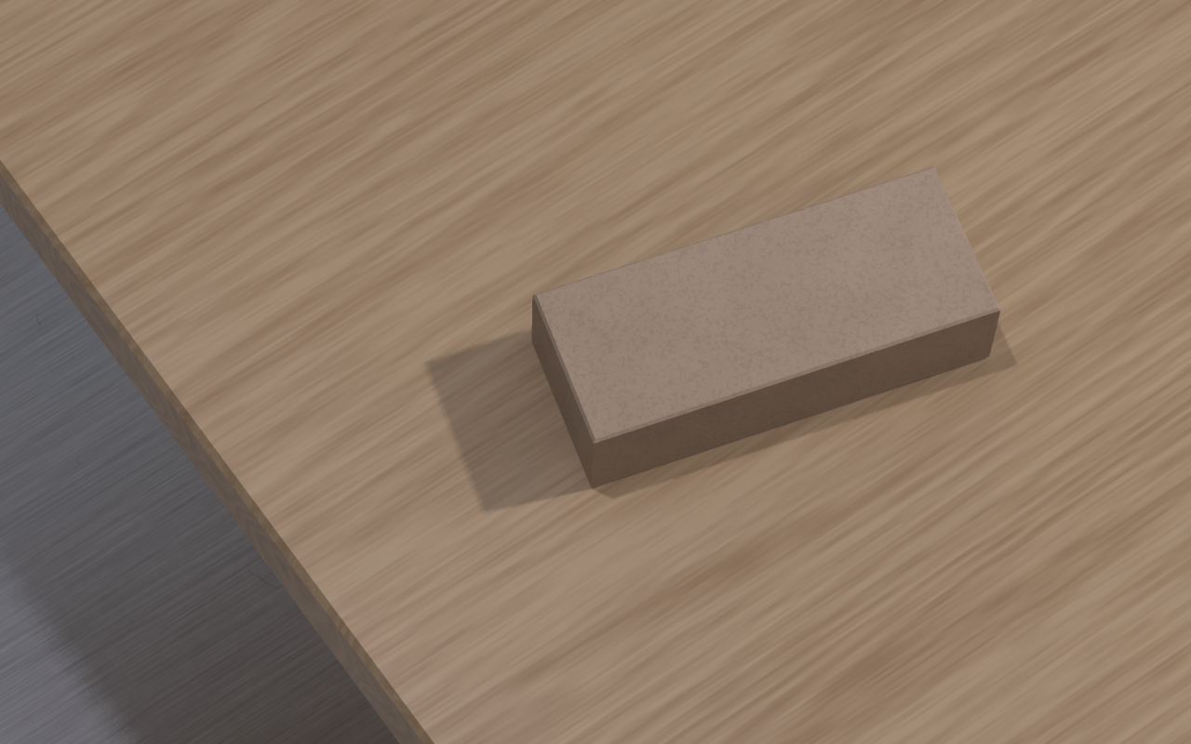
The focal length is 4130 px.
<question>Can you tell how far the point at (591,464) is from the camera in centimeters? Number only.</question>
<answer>112.8</answer>
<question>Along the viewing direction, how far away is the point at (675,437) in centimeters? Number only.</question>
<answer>113.1</answer>
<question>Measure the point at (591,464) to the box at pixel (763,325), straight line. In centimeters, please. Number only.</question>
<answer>6.0</answer>
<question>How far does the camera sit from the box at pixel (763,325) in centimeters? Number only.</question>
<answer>113.1</answer>
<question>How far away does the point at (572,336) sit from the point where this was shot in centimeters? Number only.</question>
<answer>112.8</answer>
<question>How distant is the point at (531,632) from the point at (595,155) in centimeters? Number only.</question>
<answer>14.9</answer>
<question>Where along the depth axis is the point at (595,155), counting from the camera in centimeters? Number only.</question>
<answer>118.8</answer>
